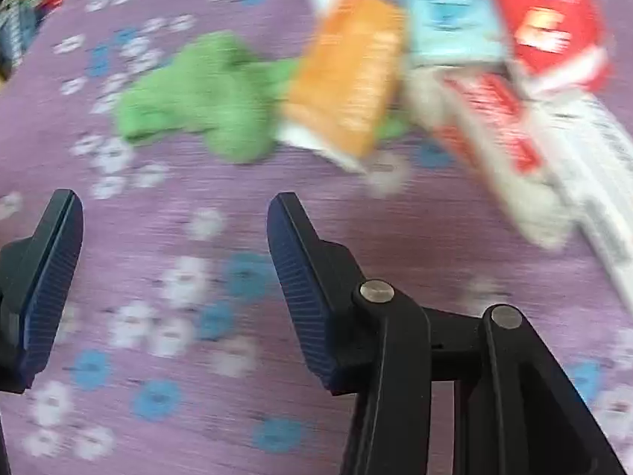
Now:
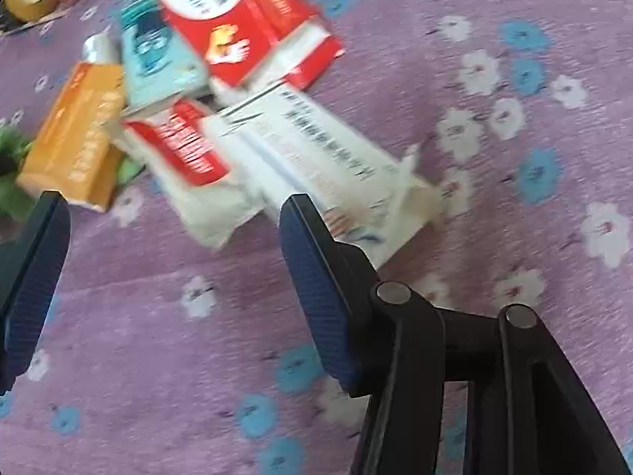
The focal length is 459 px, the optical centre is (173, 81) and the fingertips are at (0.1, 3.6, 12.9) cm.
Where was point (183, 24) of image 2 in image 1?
out of view
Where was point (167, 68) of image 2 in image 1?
[469, 30]
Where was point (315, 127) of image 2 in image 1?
[623, 146]
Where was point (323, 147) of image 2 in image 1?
[626, 166]
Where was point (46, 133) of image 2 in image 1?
[313, 58]
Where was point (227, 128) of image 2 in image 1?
[550, 120]
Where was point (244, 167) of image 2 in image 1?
[574, 167]
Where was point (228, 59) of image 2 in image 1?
[539, 45]
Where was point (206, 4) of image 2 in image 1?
out of view
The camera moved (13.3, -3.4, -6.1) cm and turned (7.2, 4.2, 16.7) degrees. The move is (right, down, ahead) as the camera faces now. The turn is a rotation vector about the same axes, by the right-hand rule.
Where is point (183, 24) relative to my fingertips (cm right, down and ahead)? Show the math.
Match in image 1: out of view, so can't triangulate
Estimated depth ≈ 26.2 cm
Right of the camera = (x - centre x) * depth / focal length = (183 - 173) * 26.2 / 459 = 0.6 cm
Down from the camera = (y - centre y) * depth / focal length = (24 - 81) * 26.2 / 459 = -3.3 cm
Offset = (right, down, depth) - fingertips = (0.6, -3.3, 26.2) - (0.1, 3.6, 12.9) = (0.5, -6.9, 13.3) cm
Between the fingers? no
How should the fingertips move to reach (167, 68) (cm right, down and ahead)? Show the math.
Match in image 1: (469, 30)
Lens distortion: too large to triangulate
Estimated depth ≈ 27.9 cm
Right of the camera = (x - centre x) * depth / focal length = (167 - 173) * 27.9 / 459 = -0.4 cm
Down from the camera = (y - centre y) * depth / focal length = (68 - 81) * 27.9 / 459 = -0.8 cm
Offset = (right, down, depth) - fingertips = (-0.4, -0.8, 27.9) - (0.1, 3.6, 12.9) = (-0.5, -4.4, 15.0) cm
Between the fingers? no
